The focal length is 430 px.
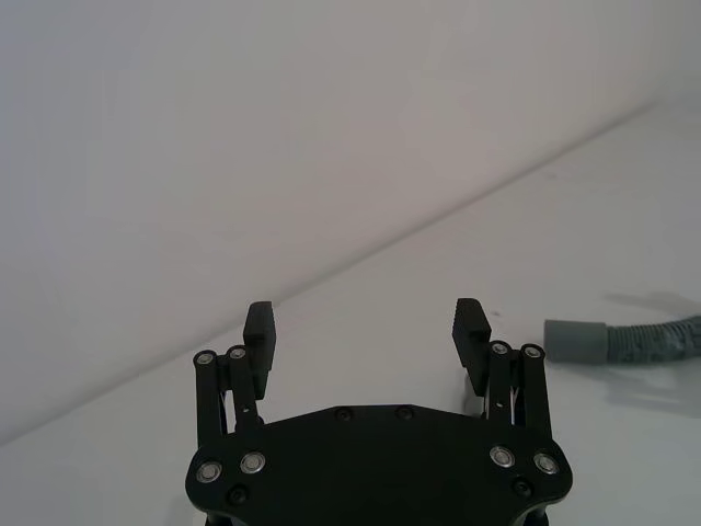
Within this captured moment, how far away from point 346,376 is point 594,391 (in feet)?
0.521

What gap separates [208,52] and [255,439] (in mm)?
277

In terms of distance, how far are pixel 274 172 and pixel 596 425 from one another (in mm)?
284

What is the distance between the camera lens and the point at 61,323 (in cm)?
30.1

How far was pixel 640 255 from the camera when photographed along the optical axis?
38.1 cm

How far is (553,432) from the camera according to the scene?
246 millimetres

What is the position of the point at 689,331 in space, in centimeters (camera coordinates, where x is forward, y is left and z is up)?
(26.0, -20.7, -4.1)

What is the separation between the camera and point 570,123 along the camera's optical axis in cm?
53.1

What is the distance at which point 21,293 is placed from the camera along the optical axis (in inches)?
11.03

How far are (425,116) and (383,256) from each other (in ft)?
0.460

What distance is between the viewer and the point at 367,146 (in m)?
0.391

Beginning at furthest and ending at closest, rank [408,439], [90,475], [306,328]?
[306,328] → [90,475] → [408,439]

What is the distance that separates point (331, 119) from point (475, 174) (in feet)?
0.649

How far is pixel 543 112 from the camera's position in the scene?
19.57 inches

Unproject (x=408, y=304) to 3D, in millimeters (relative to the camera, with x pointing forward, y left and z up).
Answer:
(360, -49, -33)

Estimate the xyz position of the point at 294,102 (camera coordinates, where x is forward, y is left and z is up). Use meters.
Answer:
(0.337, 0.043, 0.127)

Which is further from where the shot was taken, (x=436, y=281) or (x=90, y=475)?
(x=436, y=281)

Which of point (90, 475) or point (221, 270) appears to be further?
point (221, 270)

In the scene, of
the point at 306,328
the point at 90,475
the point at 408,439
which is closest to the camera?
the point at 408,439

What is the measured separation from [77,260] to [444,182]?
1.124 ft

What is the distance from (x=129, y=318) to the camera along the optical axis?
1.070ft

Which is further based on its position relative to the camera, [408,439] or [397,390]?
[397,390]

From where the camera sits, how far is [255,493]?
0.079m
